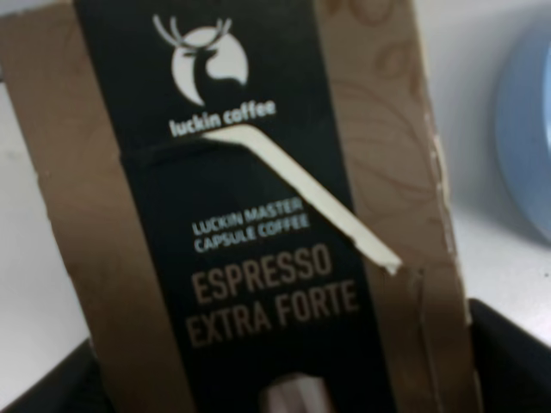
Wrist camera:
Estimate depth: point (267,165). No need to be exact.
Answer: About 82 mm from the camera.
What distance is the box @ (250,224) from the camera at? No need to be exact.
Answer: Approximately 83 mm.
If you stretched a string from point (21,274) straight to the box @ (250,224), how long would it be? No need to be exact.
Answer: 127 mm or so.
I'd like the distance from the camera to point (116,39). No need to be exact.
Answer: Depth: 80 mm.
